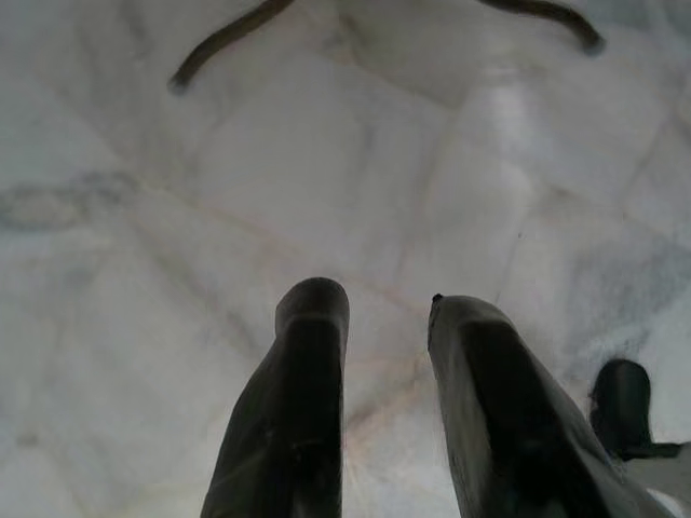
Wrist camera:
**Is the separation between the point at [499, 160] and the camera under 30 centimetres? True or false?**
False

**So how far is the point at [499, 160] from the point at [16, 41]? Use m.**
That's roughly 0.940 metres.

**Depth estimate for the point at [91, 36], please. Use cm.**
Depth: 83.6 centimetres.

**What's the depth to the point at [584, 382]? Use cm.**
I'd estimate 63.3 centimetres.

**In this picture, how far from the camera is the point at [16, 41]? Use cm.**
Roughly 85.3 centimetres from the viewpoint.

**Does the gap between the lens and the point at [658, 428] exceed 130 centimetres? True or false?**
False

